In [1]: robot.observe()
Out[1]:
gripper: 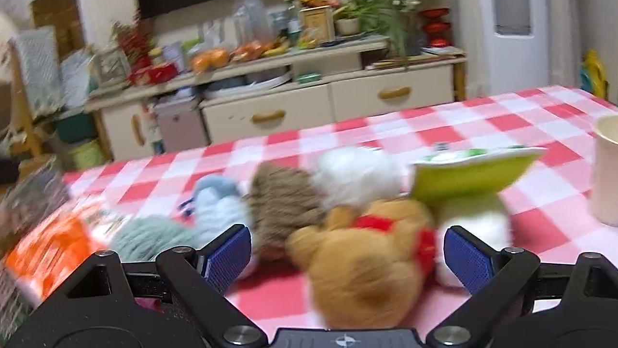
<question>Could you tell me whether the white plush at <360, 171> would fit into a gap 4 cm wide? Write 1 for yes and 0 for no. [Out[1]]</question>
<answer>0</answer>
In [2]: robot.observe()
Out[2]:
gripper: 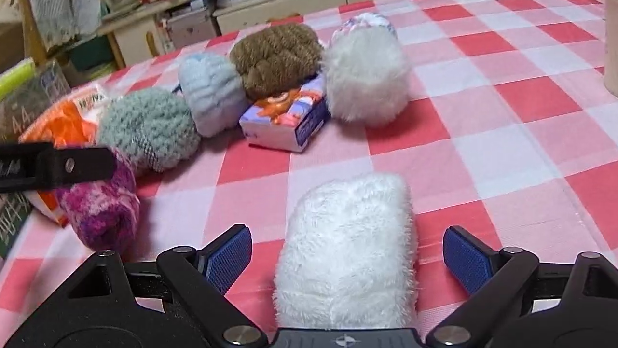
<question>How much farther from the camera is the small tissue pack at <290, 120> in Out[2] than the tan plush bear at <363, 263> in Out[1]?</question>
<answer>4.8 cm</answer>
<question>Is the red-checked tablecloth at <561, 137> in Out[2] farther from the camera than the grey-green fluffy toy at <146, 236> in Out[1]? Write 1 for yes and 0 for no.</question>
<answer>0</answer>
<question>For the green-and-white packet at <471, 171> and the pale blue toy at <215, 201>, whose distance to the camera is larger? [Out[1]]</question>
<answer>The pale blue toy</answer>
